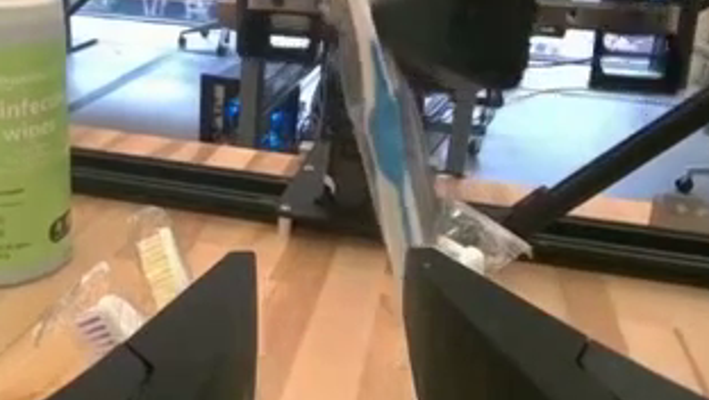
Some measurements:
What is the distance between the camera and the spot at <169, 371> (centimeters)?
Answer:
6.8
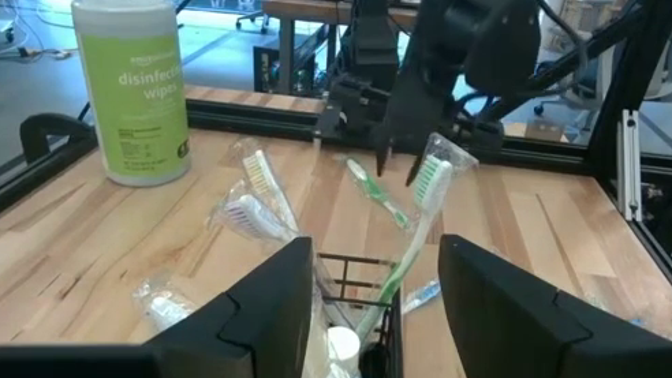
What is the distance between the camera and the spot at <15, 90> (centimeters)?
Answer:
300.8
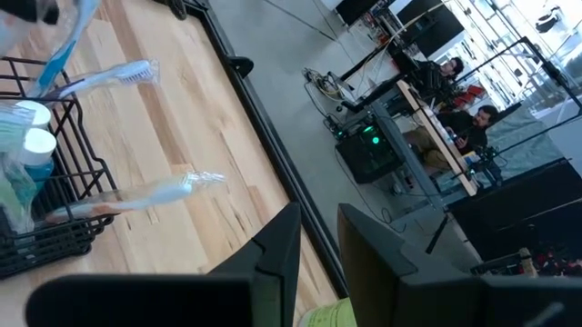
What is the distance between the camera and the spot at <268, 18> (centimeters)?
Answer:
367.9
